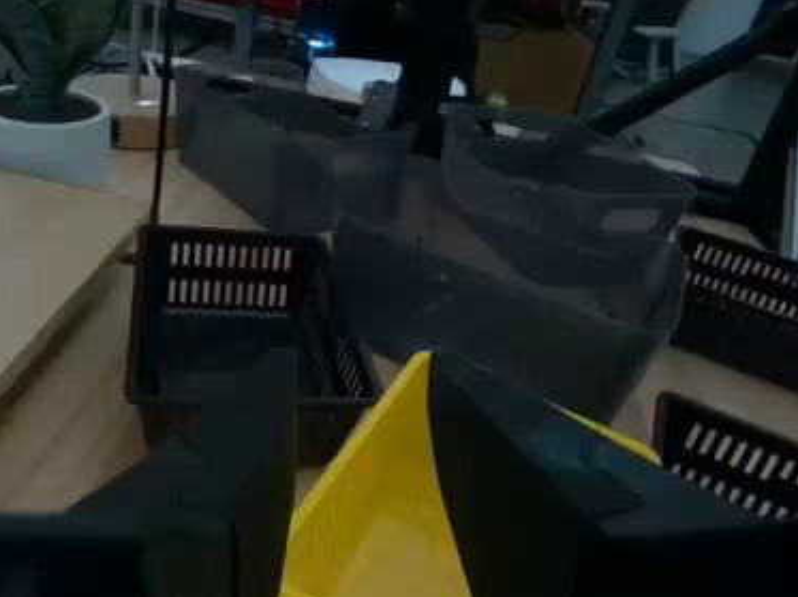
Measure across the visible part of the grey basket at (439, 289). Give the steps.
True span ≈ 19.0 cm
Edges: (334, 234), (663, 344)
Span in pixels = √((663 − 334)² + (344 − 234)²) = 347 px
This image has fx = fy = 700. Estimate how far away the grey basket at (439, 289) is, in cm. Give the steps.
Depth = focal length × true span ÷ span in pixels = 700 × 19.0 ÷ 347 = 38.3 cm
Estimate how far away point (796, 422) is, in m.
0.45
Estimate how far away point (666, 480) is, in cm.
6.6
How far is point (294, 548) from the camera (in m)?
0.24
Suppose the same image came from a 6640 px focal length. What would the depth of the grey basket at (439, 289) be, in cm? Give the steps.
Depth = focal length × true span ÷ span in pixels = 6640 × 19.0 ÷ 347 = 363.6 cm
